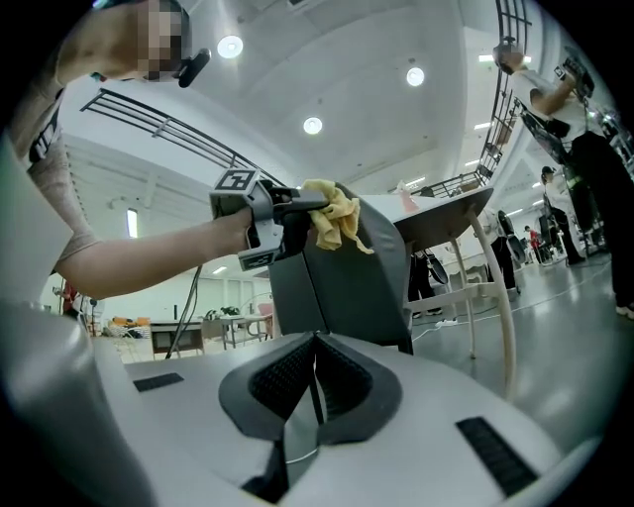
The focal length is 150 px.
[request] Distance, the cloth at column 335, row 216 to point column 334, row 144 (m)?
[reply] 6.44 m
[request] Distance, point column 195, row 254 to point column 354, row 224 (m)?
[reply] 0.27 m
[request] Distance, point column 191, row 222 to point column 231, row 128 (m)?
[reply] 2.57 m
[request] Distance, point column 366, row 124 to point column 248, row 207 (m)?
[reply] 6.52 m
